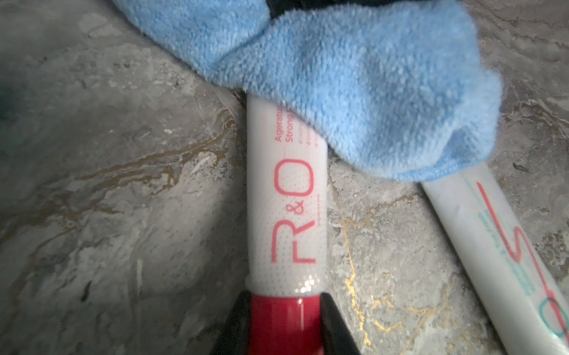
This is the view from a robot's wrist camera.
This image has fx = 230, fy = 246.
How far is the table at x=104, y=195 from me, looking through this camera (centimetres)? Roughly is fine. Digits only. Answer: 10
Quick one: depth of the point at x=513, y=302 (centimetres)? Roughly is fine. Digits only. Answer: 11
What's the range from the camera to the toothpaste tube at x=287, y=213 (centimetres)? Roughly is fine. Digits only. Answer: 9
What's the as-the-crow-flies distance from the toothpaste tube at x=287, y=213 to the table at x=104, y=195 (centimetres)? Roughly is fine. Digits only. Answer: 7
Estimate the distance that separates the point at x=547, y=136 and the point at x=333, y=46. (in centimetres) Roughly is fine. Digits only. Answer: 19
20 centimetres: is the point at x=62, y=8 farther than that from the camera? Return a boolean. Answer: false
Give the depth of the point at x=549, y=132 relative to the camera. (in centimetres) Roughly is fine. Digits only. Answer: 17
